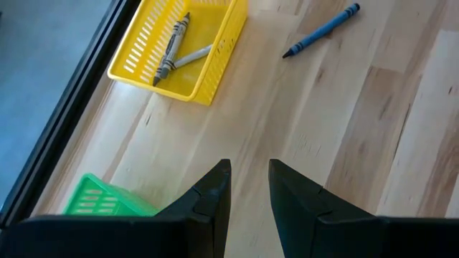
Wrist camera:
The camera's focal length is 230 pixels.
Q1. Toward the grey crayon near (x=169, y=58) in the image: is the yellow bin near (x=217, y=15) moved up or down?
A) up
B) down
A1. B

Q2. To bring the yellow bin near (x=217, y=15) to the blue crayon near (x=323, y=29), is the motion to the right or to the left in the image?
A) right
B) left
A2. A

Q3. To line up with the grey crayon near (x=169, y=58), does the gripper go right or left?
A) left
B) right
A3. A

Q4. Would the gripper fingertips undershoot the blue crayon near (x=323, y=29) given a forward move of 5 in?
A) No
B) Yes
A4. B

